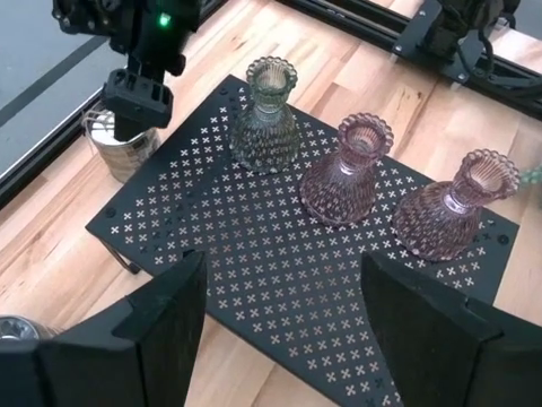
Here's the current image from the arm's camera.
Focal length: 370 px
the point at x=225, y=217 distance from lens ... 31.9cm
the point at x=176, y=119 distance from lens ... 53.2cm
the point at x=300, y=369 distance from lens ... 26.9cm
